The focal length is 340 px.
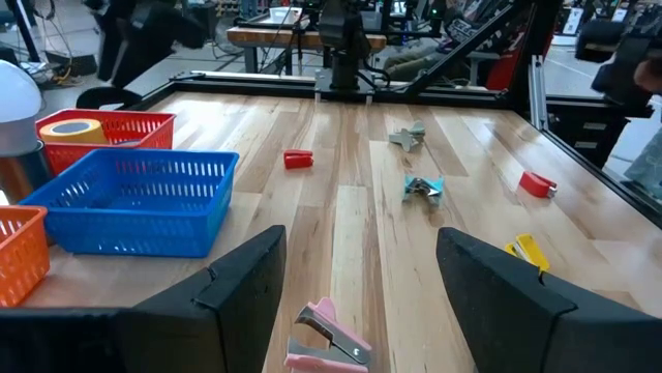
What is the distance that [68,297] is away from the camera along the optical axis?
0.866ft

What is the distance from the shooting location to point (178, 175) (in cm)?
36.8

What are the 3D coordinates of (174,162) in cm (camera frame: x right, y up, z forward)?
(-17.2, 3.0, 36.1)

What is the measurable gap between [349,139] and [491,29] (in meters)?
0.385

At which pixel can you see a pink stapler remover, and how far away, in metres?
[328, 334], 0.231 metres

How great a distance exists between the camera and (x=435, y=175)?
460mm

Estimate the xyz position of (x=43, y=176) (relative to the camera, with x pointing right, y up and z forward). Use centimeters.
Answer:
(-27.3, 1.2, 31.3)

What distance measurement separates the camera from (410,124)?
2.039ft

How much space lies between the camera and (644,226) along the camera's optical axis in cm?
37.9

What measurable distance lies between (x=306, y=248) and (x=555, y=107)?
697 millimetres

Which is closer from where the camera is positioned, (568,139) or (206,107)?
(206,107)

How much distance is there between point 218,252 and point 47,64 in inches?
156.76

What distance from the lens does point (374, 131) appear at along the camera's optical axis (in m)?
0.589

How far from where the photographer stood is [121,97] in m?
0.591

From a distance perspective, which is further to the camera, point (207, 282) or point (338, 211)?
point (338, 211)

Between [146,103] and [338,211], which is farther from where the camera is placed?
[146,103]

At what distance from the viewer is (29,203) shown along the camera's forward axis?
0.893ft

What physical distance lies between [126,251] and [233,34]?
1.083m
